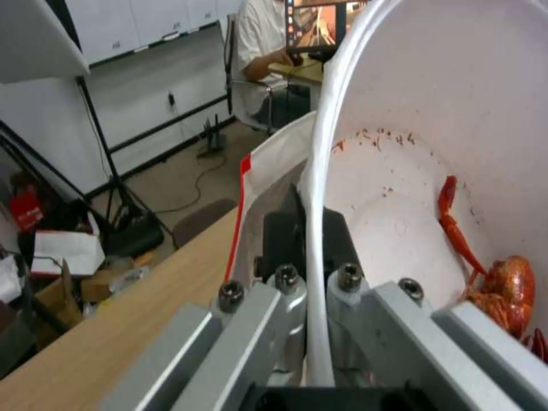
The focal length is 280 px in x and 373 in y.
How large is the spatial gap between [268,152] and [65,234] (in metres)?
1.734

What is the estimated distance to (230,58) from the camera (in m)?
1.855

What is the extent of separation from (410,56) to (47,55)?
1450 mm

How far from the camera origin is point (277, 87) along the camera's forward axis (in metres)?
1.716

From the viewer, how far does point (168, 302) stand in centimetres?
50.1

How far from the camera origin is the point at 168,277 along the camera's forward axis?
0.544 meters

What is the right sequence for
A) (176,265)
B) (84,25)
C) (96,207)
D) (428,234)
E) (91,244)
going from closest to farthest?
(428,234) < (176,265) < (91,244) < (84,25) < (96,207)

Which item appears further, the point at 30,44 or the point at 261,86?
the point at 261,86

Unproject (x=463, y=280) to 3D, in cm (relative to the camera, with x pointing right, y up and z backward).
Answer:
(13.6, -4.0, -19.7)

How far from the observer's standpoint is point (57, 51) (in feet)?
3.662

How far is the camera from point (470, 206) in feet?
0.697

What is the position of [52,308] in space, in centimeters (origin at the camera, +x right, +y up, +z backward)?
(-100.0, -35.2, -124.7)

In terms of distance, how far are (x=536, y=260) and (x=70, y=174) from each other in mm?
2838

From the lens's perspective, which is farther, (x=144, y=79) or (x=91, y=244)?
(x=144, y=79)

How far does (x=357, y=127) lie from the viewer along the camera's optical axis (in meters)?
0.198

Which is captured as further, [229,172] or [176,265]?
[229,172]

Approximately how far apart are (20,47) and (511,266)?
158.7 cm

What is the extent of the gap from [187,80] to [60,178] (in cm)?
126.7

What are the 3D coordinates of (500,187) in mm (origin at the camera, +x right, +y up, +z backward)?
(168, 10, -203)

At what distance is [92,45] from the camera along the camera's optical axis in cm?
201.6

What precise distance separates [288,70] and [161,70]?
1619mm

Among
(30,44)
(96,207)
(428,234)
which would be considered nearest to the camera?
(428,234)

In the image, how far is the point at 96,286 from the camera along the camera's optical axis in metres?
1.468
